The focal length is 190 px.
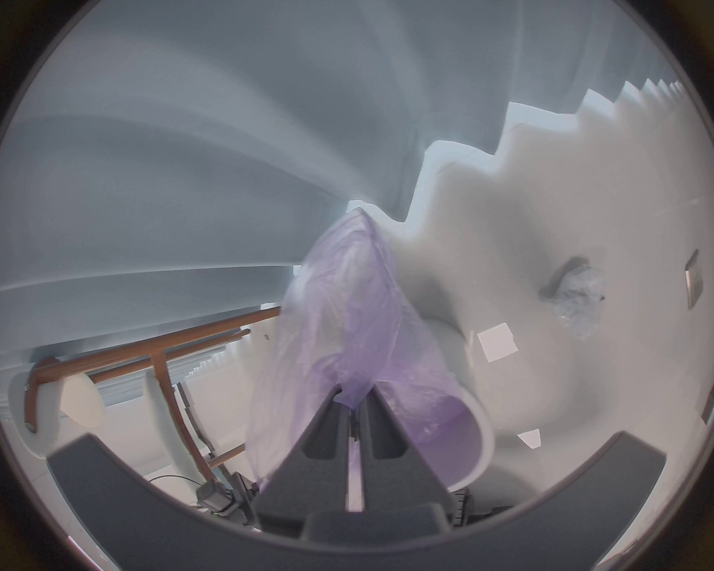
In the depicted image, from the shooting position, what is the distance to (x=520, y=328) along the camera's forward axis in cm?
29.8

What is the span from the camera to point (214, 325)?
373mm

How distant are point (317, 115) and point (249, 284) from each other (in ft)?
1.324

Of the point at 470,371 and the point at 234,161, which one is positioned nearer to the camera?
the point at 234,161

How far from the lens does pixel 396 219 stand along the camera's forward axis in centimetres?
35.2

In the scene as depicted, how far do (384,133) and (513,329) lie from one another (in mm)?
399

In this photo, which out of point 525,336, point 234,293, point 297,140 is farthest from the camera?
point 234,293

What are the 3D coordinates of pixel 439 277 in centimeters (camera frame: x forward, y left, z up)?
(38.0, -17.3, 1.8)

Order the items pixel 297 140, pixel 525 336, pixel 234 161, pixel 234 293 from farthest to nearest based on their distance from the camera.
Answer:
pixel 234 293, pixel 525 336, pixel 234 161, pixel 297 140

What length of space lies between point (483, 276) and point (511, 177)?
20.9cm

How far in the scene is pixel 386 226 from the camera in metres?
0.433

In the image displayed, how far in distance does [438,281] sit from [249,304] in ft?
1.443

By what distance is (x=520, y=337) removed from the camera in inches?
11.73

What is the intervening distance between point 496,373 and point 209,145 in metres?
0.599

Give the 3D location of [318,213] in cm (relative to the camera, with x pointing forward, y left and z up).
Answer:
(35.4, 7.2, 14.0)

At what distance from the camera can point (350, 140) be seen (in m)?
0.151

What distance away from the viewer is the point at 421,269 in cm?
39.9

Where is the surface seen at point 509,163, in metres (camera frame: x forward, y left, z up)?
(0.277, -0.305, 0.243)

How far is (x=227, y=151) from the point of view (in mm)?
175

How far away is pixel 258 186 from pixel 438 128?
319mm

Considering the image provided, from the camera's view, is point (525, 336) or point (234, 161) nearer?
point (234, 161)

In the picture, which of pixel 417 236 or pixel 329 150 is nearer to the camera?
pixel 329 150

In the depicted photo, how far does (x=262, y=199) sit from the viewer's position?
0.809 ft
